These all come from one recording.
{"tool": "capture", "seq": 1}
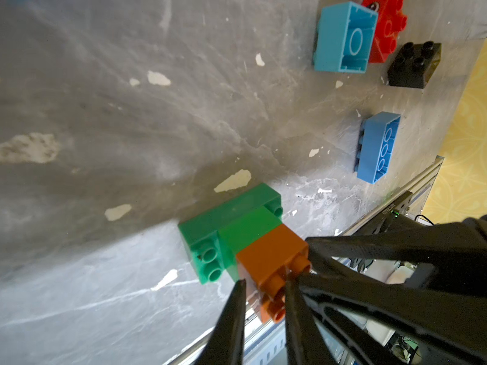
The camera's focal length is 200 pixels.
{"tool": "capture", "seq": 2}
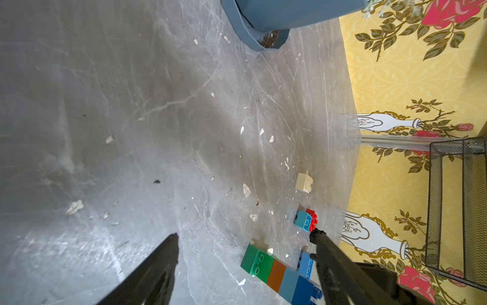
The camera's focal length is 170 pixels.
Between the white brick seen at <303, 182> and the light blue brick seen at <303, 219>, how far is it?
Going straight from the light blue brick seen at <303, 219> to the white brick seen at <303, 182> covers 76 millimetres.
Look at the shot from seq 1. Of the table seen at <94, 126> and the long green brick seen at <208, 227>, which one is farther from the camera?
Between the table seen at <94, 126> and the long green brick seen at <208, 227>, the one that lies farther from the camera is the long green brick.
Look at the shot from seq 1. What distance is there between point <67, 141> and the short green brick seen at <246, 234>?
The actual distance between point <67, 141> and the short green brick seen at <246, 234> is close to 82 millimetres.
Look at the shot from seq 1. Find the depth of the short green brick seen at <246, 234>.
Measured from the camera, the short green brick seen at <246, 234> is 108 millimetres away.
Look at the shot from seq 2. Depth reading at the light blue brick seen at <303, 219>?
From the lens, the light blue brick seen at <303, 219> is about 357 millimetres away.
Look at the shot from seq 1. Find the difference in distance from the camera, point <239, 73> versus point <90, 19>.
Relative to the camera, point <239, 73> is deeper than point <90, 19> by 35 millimetres.
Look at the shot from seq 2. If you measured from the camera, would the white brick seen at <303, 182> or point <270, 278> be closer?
Out of the white brick seen at <303, 182> and point <270, 278>, closest to the camera is point <270, 278>.
